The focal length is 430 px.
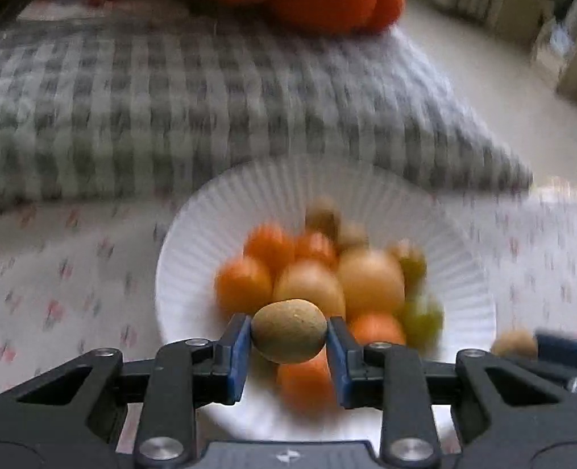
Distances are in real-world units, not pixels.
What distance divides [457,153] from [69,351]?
361mm

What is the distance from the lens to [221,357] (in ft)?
0.37

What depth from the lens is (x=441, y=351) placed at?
9.68 inches

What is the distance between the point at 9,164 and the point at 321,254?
23.9 centimetres

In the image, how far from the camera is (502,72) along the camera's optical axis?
1.60 m

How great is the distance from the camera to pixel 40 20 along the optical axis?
13.26 inches

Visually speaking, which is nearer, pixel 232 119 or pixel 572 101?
pixel 232 119

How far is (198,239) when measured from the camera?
26.1 cm

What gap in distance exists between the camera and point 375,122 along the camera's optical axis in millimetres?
350

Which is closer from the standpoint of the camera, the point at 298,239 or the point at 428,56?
the point at 298,239

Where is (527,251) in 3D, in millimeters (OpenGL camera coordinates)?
(231, -17, -364)

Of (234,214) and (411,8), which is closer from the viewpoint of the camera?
(234,214)

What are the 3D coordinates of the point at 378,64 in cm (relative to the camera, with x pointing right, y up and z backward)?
(9.0, 17.1, -39.5)

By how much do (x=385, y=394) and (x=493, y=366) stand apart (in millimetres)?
29

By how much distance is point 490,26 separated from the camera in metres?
1.94

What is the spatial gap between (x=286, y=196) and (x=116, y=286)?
135 millimetres

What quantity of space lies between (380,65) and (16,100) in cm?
33.6

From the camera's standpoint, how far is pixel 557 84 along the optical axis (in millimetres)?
1559

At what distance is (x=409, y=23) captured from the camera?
1746 millimetres

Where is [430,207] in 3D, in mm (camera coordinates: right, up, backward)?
(106, 20, -305)

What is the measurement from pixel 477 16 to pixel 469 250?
226.9 centimetres

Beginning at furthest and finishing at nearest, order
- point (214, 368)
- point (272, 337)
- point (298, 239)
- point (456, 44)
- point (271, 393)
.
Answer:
point (456, 44) → point (298, 239) → point (271, 393) → point (272, 337) → point (214, 368)

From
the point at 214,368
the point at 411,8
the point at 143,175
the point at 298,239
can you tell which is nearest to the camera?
the point at 214,368
